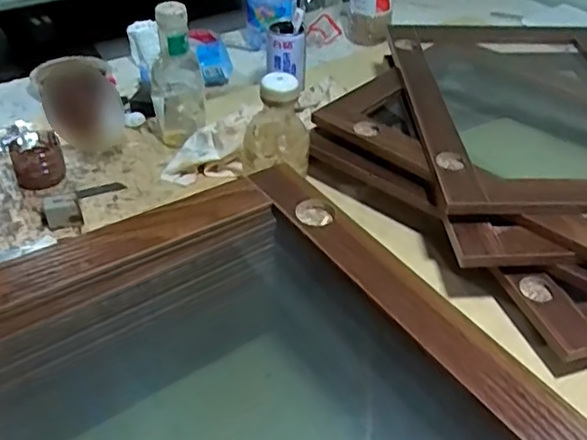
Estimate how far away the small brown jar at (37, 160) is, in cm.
80.0
